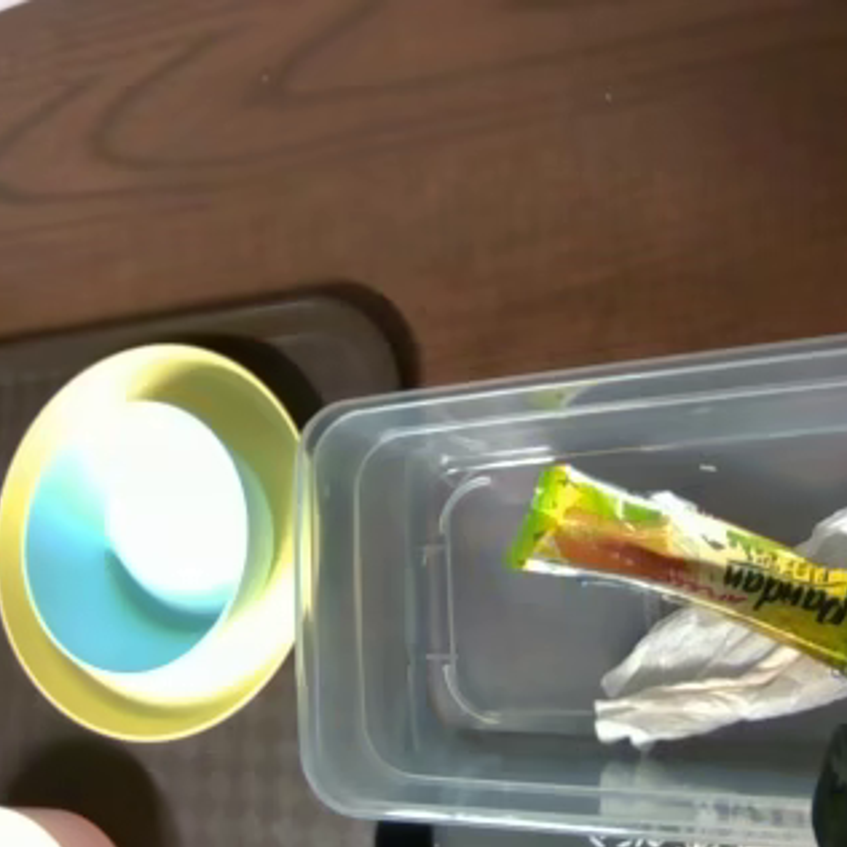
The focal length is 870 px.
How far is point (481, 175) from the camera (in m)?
0.39
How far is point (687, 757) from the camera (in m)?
0.31
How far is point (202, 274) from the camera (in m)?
0.44
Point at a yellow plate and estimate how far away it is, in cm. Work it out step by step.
Position in the image: (183, 376)
Edge pixels: (141, 741), (146, 347)
Apparent size = sqrt((146 - 141)^2 + (741 - 347)^2) = 394 px
Physical size: about 18.7 cm
Distance from the camera = focal length * physical size / apparent size = 870 * 18.7 / 394 = 41.3 cm
